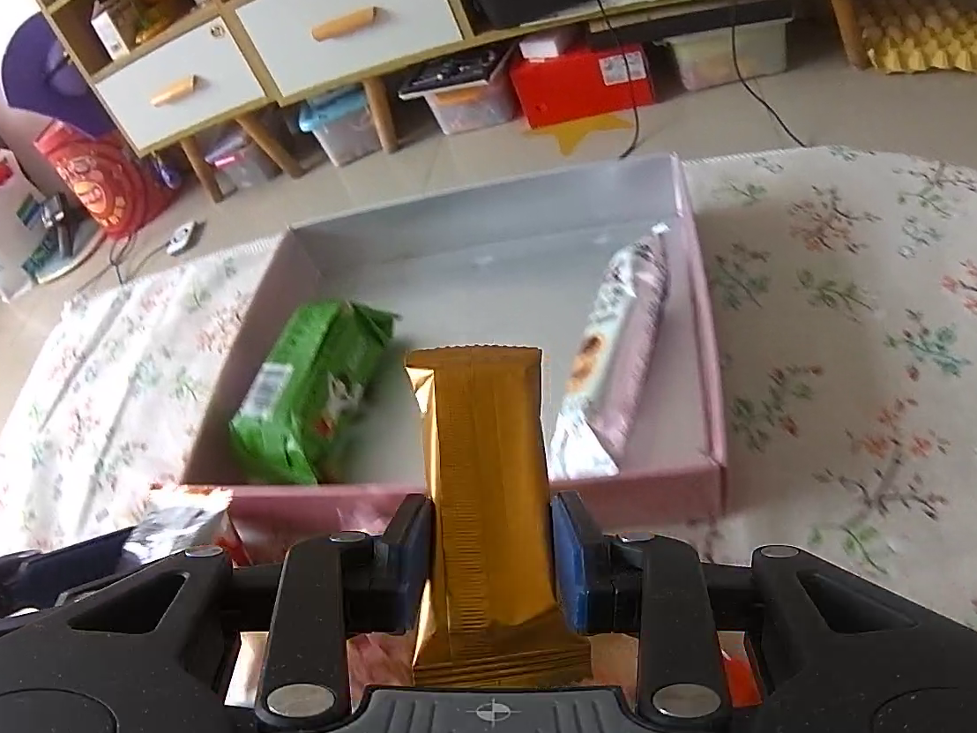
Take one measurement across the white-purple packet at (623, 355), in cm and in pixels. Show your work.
True size ≈ 3.2 cm
Opposite edges: (580, 343), (649, 363)
Size in pixels = √((649 − 580)² + (363 − 343)²) = 72 px
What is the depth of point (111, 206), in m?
1.38
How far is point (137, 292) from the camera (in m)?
0.53
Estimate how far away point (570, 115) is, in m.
1.07
